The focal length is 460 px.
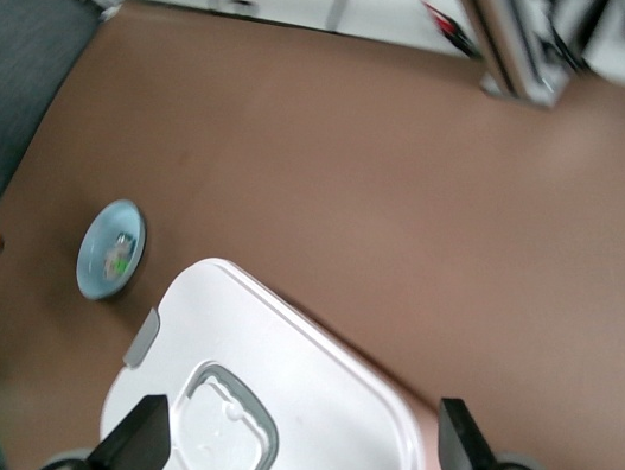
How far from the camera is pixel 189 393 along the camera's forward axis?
432 millimetres

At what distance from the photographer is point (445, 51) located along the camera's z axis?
0.579 m

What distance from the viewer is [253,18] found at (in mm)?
873

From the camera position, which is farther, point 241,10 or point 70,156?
point 70,156

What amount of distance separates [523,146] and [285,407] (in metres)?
0.356

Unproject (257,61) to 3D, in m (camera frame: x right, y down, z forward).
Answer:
(-0.094, -0.303, 0.810)

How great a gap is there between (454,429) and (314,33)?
0.728 metres

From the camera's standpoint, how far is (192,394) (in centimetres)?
42.9

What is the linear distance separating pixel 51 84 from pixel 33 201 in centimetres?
35.2

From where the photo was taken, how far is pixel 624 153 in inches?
16.35

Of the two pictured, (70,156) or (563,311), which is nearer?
(563,311)

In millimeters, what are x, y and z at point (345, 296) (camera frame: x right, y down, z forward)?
(40, 73, 546)

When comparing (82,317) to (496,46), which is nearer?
(496,46)

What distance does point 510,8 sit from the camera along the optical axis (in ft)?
1.273

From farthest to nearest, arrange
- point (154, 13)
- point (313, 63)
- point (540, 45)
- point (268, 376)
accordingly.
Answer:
point (154, 13), point (313, 63), point (540, 45), point (268, 376)

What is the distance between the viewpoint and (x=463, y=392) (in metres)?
0.433

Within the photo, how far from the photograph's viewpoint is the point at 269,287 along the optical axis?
2.037 feet

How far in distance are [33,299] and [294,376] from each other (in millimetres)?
854

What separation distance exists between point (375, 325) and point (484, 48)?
310 millimetres

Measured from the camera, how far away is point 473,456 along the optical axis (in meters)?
0.112

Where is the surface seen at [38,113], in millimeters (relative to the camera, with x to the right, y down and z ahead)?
(-749, -333, 1298)

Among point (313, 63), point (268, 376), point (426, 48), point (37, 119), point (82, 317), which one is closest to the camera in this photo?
point (268, 376)

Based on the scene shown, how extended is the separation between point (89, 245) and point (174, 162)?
0.234 meters
